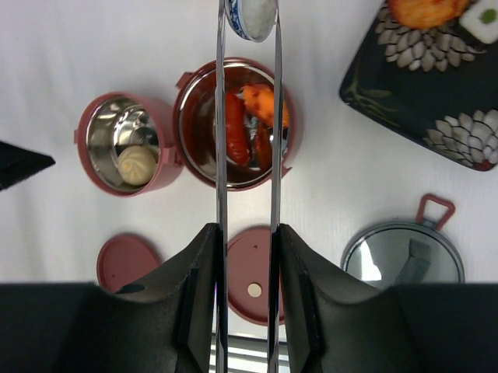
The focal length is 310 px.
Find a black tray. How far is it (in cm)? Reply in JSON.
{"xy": [422, 83], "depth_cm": 34.2}
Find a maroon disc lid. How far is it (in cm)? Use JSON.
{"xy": [250, 246], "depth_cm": 44.6}
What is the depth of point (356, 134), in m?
0.381
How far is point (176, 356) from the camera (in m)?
0.061
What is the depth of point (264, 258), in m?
0.442
